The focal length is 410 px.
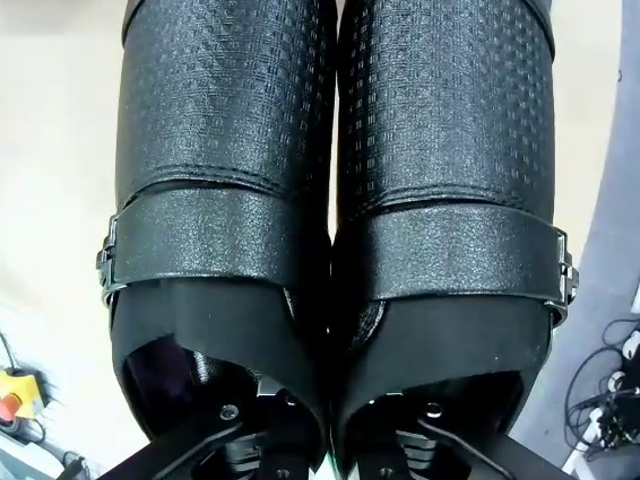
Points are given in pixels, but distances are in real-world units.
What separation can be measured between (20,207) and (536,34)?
0.49 meters

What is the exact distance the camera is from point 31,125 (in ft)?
1.17

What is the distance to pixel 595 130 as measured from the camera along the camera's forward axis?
0.996 feet

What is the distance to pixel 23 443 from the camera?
0.60 meters

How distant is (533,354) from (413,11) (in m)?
0.09

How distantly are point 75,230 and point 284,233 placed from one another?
1.195 ft

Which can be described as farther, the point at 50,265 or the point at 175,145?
the point at 50,265

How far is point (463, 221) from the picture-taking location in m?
0.09

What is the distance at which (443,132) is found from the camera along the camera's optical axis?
96mm

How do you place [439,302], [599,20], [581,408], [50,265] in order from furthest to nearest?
[581,408] → [50,265] → [599,20] → [439,302]

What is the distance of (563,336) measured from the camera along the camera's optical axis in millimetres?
1228

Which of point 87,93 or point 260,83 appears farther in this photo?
point 87,93

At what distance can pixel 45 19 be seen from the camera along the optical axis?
332mm

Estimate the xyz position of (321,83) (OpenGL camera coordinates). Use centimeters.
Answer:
(0.1, 4.5, -11.2)

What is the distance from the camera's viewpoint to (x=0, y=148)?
365 millimetres

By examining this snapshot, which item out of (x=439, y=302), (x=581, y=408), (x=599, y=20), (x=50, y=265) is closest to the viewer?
(x=439, y=302)

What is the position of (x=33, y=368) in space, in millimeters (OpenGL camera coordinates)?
(-508, -229, -576)

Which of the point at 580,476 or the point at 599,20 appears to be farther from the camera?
the point at 580,476

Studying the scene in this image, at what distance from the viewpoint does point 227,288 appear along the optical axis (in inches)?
3.66

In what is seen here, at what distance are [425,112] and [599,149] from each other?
31.5 centimetres

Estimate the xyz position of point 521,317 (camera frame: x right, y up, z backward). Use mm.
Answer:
(48, -18, -88)

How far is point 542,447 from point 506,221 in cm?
170.3

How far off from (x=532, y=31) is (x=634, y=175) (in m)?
1.42
